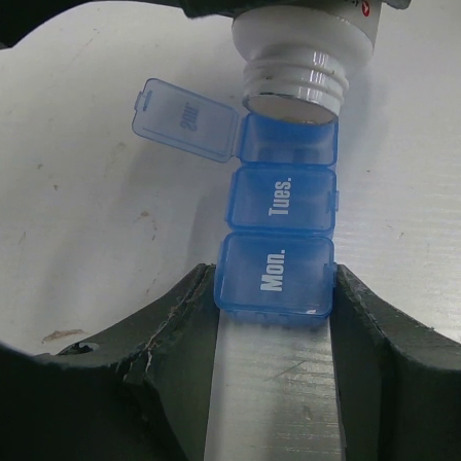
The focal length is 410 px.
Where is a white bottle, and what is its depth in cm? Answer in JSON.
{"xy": [300, 46], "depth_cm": 12.8}
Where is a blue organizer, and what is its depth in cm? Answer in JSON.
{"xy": [276, 262], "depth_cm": 13.4}
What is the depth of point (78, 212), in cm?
17.8
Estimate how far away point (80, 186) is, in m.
0.18
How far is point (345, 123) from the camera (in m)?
0.19
